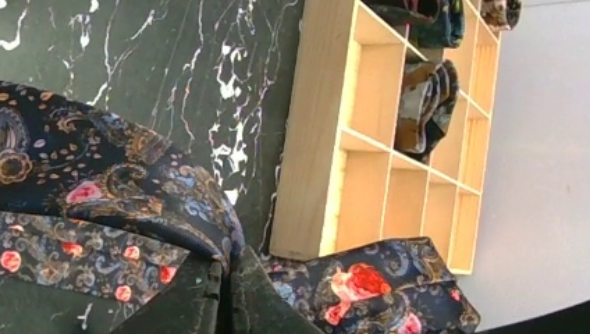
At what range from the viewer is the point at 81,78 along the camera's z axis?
1.107 feet

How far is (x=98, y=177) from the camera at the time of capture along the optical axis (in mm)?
139

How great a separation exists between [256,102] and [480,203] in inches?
19.41

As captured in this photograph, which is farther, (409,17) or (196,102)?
(409,17)

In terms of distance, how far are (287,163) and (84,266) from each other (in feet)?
0.729

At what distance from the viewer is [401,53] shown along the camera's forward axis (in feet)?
1.972

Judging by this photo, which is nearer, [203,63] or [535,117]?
[203,63]

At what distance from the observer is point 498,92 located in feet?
3.100

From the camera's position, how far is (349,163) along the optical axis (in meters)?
0.605

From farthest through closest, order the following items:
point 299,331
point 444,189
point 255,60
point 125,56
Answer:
point 444,189 > point 255,60 > point 125,56 > point 299,331

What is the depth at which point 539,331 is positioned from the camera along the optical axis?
0.814 feet

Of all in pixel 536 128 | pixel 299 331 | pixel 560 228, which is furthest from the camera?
pixel 536 128

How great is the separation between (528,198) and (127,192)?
82.0cm

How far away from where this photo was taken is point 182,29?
408 millimetres

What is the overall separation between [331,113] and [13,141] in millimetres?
377

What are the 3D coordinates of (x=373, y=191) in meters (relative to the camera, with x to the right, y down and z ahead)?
(0.074, 0.024, 0.593)

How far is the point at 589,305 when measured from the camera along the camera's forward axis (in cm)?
24.7

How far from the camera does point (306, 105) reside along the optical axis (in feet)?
1.705

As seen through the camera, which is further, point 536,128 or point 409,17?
point 536,128

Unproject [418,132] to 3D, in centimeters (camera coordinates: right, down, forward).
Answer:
(11.6, -3.2, 59.4)

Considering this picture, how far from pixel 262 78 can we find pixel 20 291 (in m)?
0.259

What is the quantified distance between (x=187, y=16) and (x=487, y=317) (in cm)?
63.2

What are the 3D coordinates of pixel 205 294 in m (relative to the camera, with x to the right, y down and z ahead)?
(-0.016, 0.022, 0.104)
